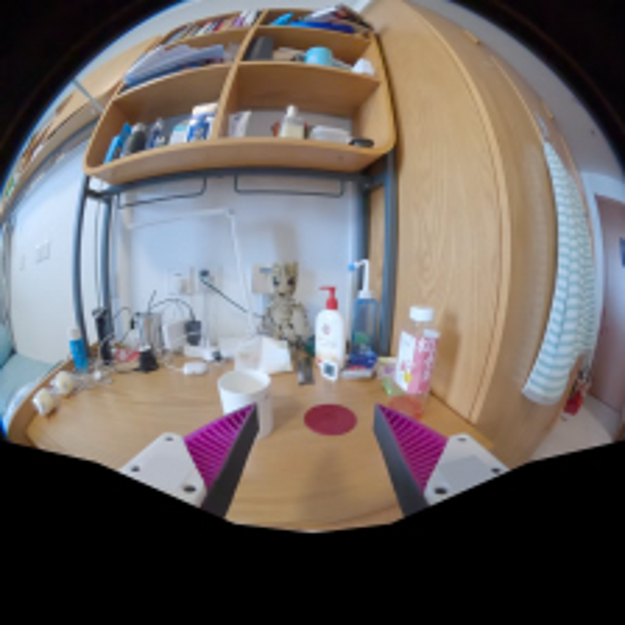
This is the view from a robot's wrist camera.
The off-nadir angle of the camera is 78°.
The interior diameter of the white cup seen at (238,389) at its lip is 7.0 centimeters.
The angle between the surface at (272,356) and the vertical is 21°.
